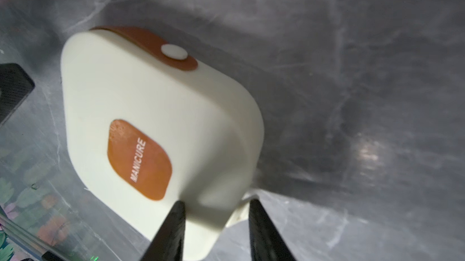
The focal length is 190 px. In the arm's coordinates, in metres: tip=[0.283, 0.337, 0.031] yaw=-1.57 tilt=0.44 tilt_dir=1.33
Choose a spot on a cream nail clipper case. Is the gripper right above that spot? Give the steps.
Cream nail clipper case: at (155, 119)
Going straight down, the gripper lands at: (207, 212)
Offset right in the image ≈ -0.021 m
Offset up in the image ≈ 0.047 m
Image right, in the arm's axes = (cos(yaw), sin(yaw)) = (cos(-1.57), sin(-1.57)) = (0.001, -1.000)
Image up, in the arm's axes = (-sin(yaw), cos(yaw)) = (1.000, 0.001)
Move = offset right × image right + offset up × image up = -0.021 × (0.001, -1.000) + 0.047 × (1.000, 0.001) = (0.047, 0.021) m
Goal = tip + move = (0.283, 0.337) + (0.047, 0.021) = (0.330, 0.358) m
Length of the move = √(0.047² + 0.021²) = 0.051 m
Lined up (within 0.02 m)? 0.051 ≥ 0.02, so no
